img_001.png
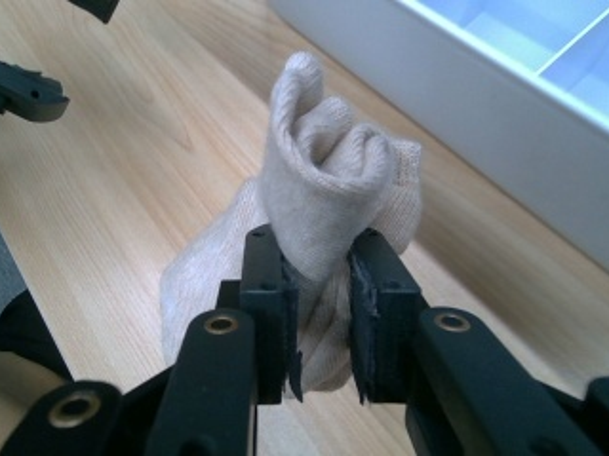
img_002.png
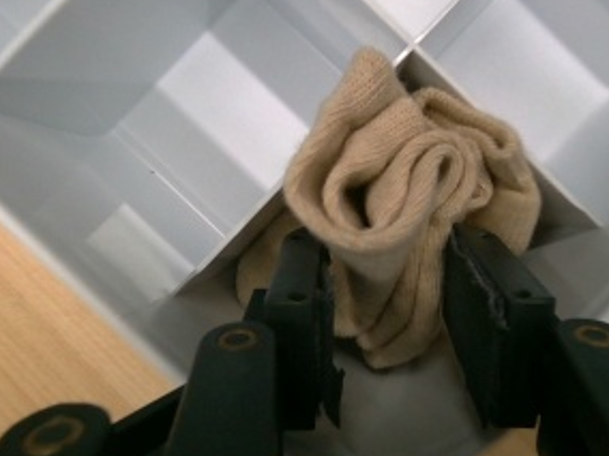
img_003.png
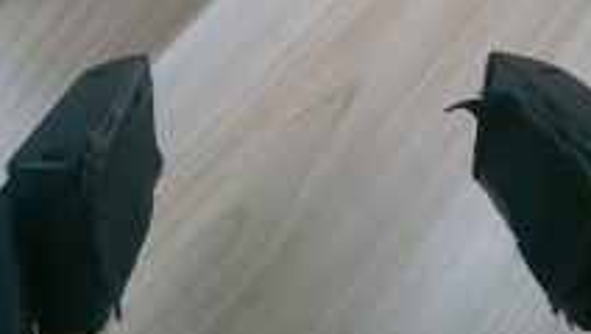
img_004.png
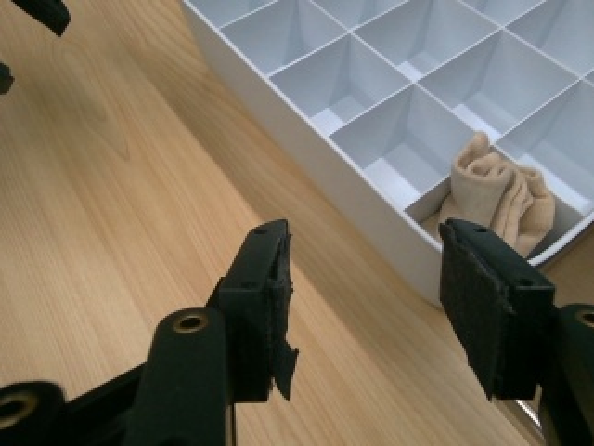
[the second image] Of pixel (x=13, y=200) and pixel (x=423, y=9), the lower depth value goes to pixel (x=13, y=200).
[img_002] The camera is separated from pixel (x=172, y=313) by 0.099 m.
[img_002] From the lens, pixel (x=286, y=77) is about 0.157 m away.
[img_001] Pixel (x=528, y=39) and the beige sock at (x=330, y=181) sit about 0.193 m from each other.
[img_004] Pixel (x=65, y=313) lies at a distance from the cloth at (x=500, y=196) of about 0.257 m.
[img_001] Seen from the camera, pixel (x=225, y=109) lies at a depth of 0.239 m.
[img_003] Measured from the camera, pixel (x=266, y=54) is 0.177 m away.
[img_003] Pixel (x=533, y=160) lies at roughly 0.092 m from the camera.
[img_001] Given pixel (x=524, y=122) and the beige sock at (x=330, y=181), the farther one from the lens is pixel (x=524, y=122).
